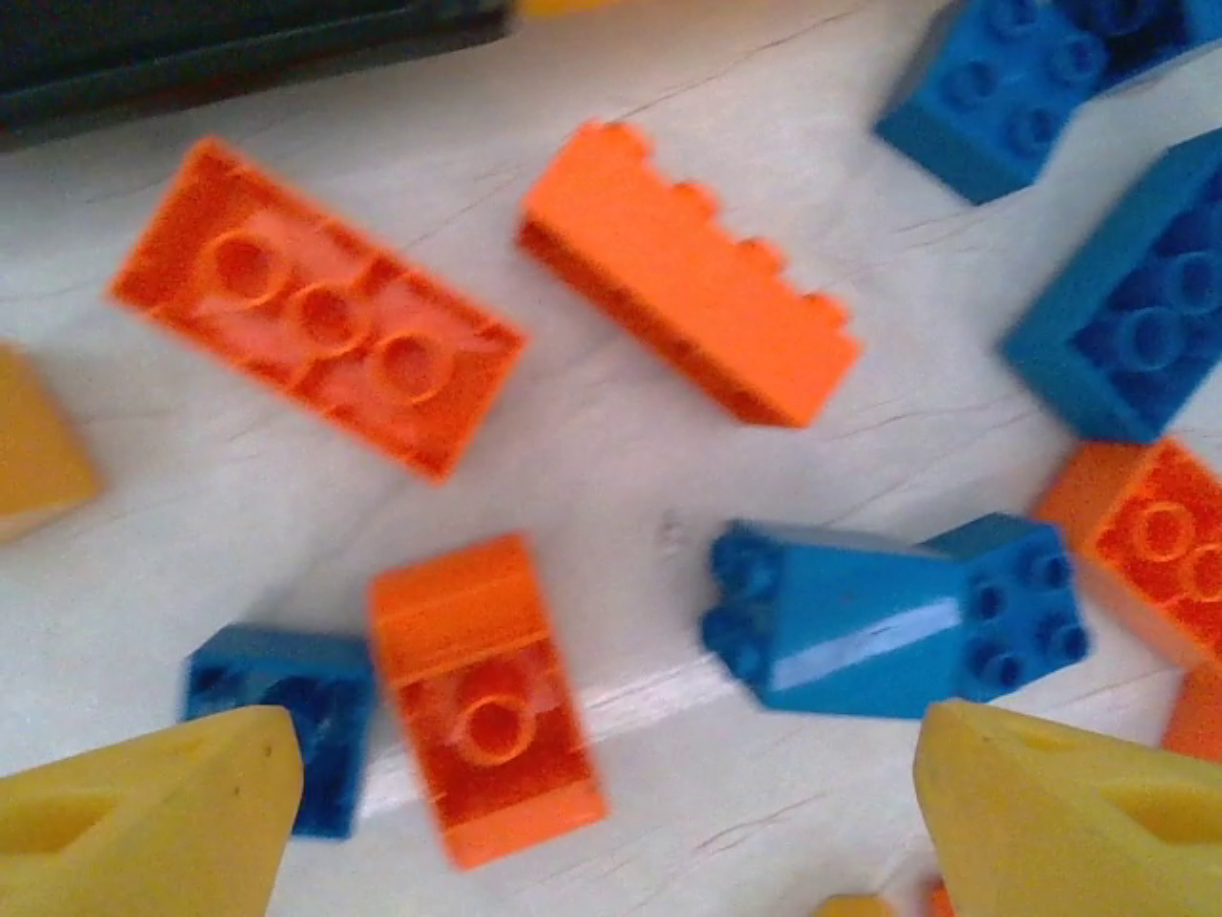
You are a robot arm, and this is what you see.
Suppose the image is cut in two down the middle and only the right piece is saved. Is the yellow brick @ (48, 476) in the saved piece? No
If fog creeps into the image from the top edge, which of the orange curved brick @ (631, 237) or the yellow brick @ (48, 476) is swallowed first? The orange curved brick
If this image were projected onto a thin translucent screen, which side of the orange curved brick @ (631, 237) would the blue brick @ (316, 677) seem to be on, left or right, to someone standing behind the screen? Right
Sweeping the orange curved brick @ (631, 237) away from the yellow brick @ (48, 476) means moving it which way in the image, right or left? Right
